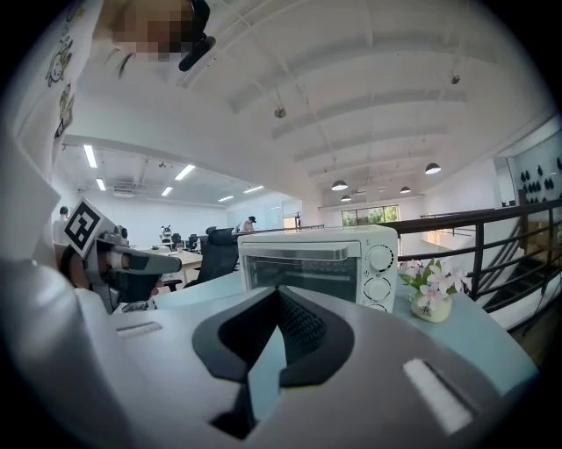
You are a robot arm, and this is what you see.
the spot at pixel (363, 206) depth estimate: 17 ft
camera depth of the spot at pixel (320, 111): 8 ft
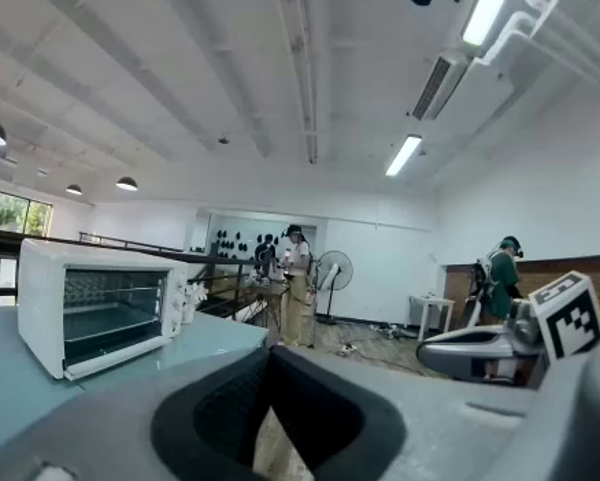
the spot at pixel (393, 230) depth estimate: 15 ft
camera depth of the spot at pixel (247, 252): 20 ft
